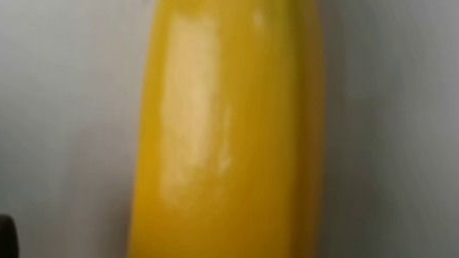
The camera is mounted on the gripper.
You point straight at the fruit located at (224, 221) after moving 0.007 m left and 0.010 m up.
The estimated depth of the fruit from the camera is 0.109 m.
